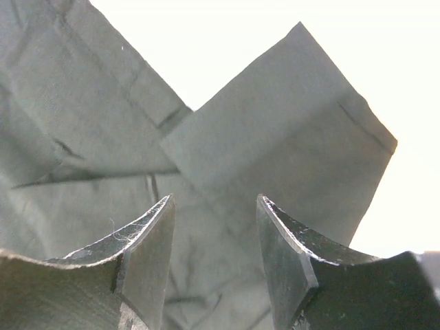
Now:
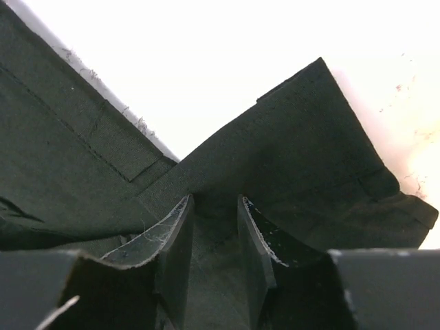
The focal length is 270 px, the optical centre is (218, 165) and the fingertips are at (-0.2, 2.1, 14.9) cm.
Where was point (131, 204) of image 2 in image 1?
[156, 148]
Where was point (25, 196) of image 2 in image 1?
[75, 138]
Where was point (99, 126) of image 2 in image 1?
[138, 79]
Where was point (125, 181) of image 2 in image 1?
[153, 126]
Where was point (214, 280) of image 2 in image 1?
[225, 221]
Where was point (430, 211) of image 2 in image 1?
[392, 139]
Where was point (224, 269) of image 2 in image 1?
[235, 214]
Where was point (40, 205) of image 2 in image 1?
[86, 146]
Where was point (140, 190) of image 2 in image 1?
[164, 136]
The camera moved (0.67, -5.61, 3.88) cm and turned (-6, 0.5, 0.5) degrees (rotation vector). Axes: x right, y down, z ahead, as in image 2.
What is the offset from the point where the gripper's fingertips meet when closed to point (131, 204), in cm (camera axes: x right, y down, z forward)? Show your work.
In image 1: (156, 148)
Lens distortion: small
Without the rotation = (156, 148) rotated by (6, -0.5, -0.5) degrees = (152, 120)
Disparity in y = 120 - 204 = -84 px
Pixels from centre = 120 - 165 = -45 px
Depth = (focal length × move down - pixels from centre × move ahead) / disparity = (270 × (-5.61) - (-45) × 3.88) / (-84) = (-1514.7 - (-174.6)) / (-84) = -1340.1 / (-84) = 16.0 cm
Right of the camera = (x - centre x) × depth / focal length = (131 - 218) × 16.0 / 270 = -5.2 cm
Down from the camera = (y - centre y) × depth / focal length = (204 - 165) × 16.0 / 270 = 2.3 cm
Offset = (right, down, depth) - fingertips = (-5.2, 2.3, 16.0) - (-0.2, 2.1, 14.9) = (-5.0, 0.2, 1.1) cm
Is that point where the fingertips would close? maybe
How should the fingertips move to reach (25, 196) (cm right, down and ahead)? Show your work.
In image 1: (75, 138)
Lens distortion: small
Without the rotation = (75, 138) rotated by (6, -0.5, -0.5) degrees = (69, 110)
Disparity in y = 110 - 196 = -86 px
Pixels from centre = 110 - 165 = -55 px
Depth = (focal length × move down - pixels from centre × move ahead) / disparity = (270 × (-5.61) - (-55) × 3.88) / (-86) = (-1514.7 - (-213.4)) / (-86) = -1301.3 / (-86) = 15.1 cm
Right of the camera ≈ -11.0 cm
Down from the camera ≈ 1.8 cm
Offset = (right, down, depth) - fingertips = (-11.0, 1.8, 15.1) - (-0.2, 2.1, 14.9) = (-10.8, -0.3, 0.2) cm
Is that point where the fingertips would close? no
